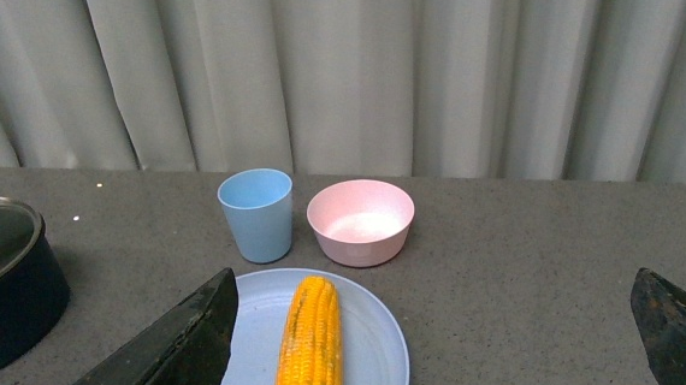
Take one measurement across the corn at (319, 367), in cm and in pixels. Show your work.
Physical span ≈ 4.8 cm
Edges: (279, 362), (341, 371)
Apparent span = sqrt((341 - 279)^2 + (371 - 362)^2) = 63 px
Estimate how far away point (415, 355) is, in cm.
42.5
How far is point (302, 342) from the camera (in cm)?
37.5
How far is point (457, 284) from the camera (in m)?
0.50
